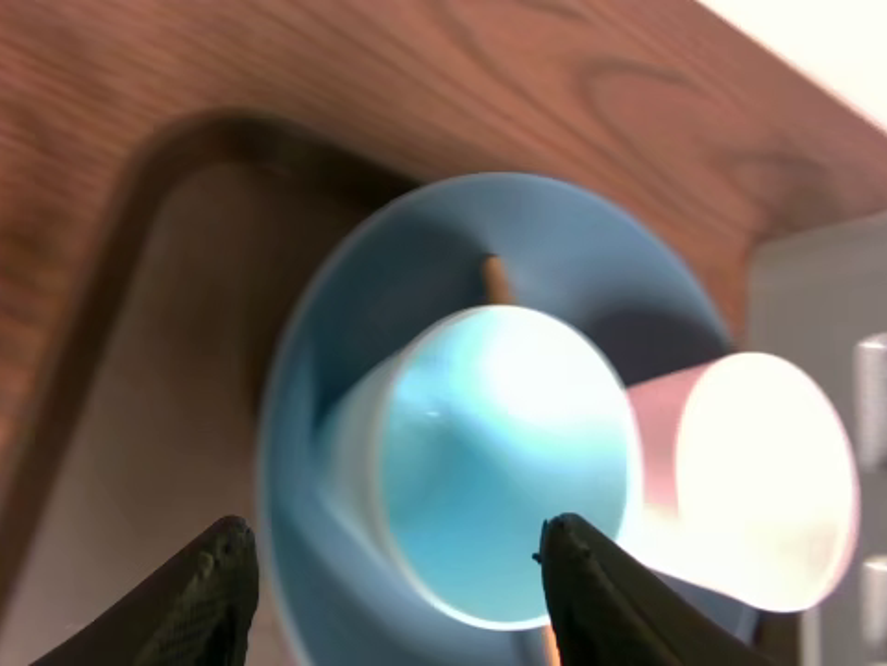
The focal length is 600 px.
Pulling the blue plate @ (597, 274) toward the side edge of the photo it's closest to: left or right? right
Would the pale pink cup sit on the left once the photo is rotated through 180 degrees? yes
As the wrist camera sees it, which direction, left or right, takes the gripper away from contact with the pale pink cup? left
In an unaltered print of this photo, which half, right or left, should you tell a friend to check for the part of the blue plate @ (597, 274)? right
